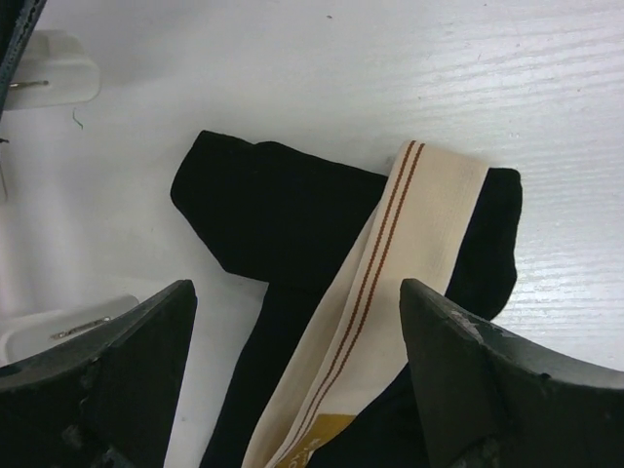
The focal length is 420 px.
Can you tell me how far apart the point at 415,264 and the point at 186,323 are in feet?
0.288

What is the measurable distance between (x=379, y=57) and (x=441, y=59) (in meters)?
0.026

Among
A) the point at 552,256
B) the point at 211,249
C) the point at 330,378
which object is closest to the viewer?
the point at 330,378

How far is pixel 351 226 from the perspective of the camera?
0.196 meters

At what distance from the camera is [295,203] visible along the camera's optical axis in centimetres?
19.9

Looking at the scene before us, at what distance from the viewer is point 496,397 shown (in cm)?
7.6

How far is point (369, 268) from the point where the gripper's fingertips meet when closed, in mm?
32

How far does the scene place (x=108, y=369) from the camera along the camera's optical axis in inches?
3.17

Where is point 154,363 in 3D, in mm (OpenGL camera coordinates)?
(-40, -33, -105)

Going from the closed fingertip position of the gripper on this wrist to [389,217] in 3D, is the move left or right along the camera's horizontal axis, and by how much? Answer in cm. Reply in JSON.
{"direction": "right", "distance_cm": 3.6}

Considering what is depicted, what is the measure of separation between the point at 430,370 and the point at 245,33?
0.167 m

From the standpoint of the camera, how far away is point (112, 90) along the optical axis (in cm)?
21.1

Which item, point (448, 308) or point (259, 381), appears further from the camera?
point (259, 381)

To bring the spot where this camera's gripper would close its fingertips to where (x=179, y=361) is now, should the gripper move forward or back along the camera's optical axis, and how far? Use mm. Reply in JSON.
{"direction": "back", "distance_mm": 22}

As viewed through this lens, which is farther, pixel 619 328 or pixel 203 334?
pixel 203 334

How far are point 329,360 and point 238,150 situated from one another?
10.5 cm

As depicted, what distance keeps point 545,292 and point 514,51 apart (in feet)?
0.344

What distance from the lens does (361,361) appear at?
6.45 inches

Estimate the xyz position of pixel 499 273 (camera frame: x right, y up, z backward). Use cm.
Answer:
(7.9, -1.7, -18.0)

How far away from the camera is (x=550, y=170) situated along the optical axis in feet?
0.594

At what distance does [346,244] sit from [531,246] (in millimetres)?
81

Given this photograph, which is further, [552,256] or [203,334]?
[203,334]

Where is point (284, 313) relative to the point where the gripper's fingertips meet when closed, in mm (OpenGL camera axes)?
(-8, -20, -56)

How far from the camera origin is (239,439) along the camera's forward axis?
0.707ft

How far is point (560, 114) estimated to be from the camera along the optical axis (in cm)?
17.8

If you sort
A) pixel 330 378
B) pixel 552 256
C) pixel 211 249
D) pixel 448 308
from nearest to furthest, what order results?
1. pixel 448 308
2. pixel 330 378
3. pixel 552 256
4. pixel 211 249

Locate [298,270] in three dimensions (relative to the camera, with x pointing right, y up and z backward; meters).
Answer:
(-0.007, -0.018, -0.202)
